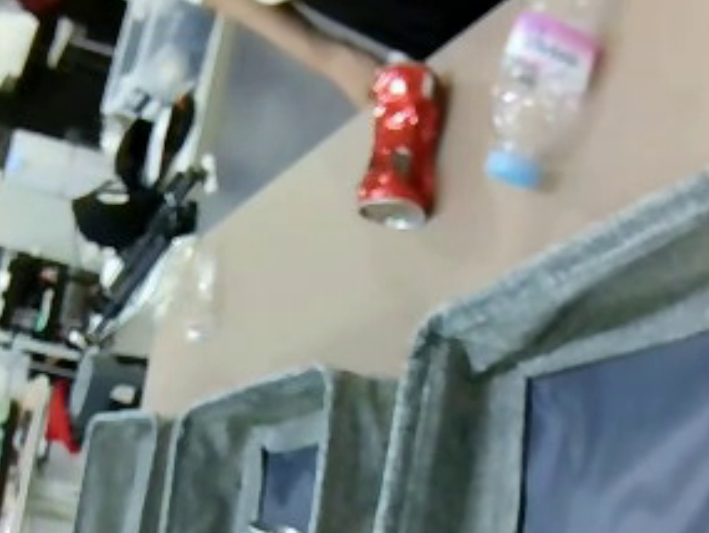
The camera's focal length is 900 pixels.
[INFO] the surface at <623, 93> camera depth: 53.4 cm
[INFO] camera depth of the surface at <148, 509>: 85.7 cm
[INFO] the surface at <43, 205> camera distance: 477.6 cm
